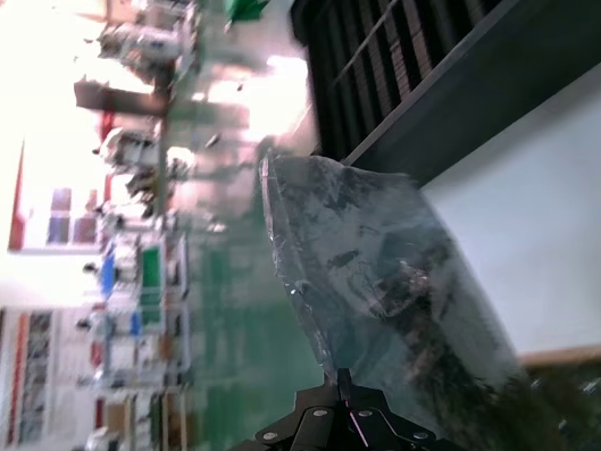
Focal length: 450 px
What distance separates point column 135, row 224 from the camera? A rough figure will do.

633 cm

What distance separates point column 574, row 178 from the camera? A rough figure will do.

43 cm

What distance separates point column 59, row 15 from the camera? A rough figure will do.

627 cm

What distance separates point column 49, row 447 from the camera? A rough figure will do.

577 cm

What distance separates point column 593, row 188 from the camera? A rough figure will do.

42 cm

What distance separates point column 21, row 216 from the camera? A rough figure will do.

636 cm

